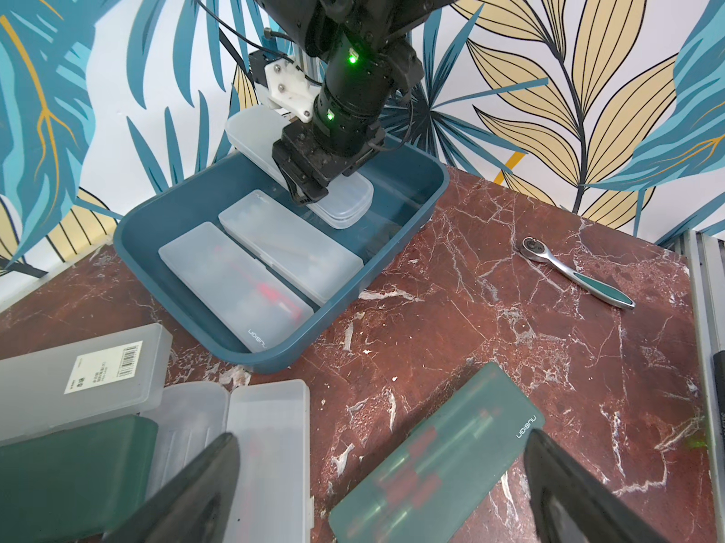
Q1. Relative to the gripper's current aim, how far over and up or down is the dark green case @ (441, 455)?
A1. 5.2 centimeters right, 16.4 centimeters down

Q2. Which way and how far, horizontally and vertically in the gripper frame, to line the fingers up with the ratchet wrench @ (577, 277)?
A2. 26.3 centimeters right, 10.4 centimeters down

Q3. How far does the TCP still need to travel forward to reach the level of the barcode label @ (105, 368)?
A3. 14.1 centimeters

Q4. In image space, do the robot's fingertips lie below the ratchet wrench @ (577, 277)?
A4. yes

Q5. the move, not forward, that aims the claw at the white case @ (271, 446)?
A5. 9.4 centimeters left, 15.7 centimeters down

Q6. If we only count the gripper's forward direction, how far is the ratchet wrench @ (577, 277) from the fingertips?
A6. 29.7 centimeters

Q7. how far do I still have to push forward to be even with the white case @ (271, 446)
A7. 10.7 centimeters

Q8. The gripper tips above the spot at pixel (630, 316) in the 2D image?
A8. no

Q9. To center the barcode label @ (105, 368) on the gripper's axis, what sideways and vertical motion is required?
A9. 24.3 centimeters left, 10.6 centimeters down

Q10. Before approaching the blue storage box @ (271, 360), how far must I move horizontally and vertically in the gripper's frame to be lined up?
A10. 9.4 centimeters left, 9.6 centimeters down

